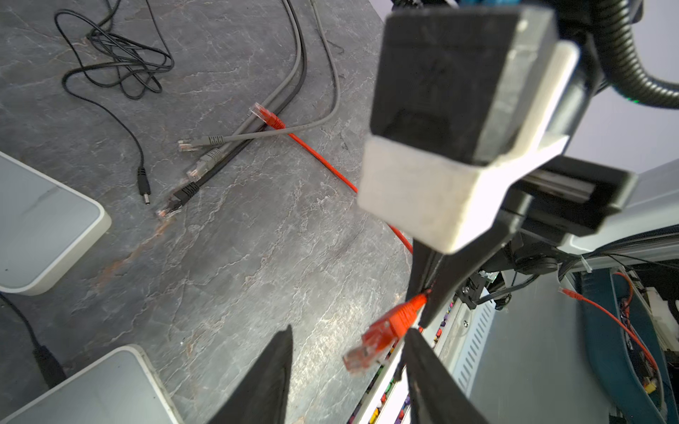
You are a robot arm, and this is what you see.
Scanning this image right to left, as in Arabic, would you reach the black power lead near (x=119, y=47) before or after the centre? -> after
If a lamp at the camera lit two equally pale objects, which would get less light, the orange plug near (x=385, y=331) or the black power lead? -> the black power lead
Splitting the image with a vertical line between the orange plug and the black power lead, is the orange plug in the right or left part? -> right
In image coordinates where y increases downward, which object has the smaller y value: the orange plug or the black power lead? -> the black power lead
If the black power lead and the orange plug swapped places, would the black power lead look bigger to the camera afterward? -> yes
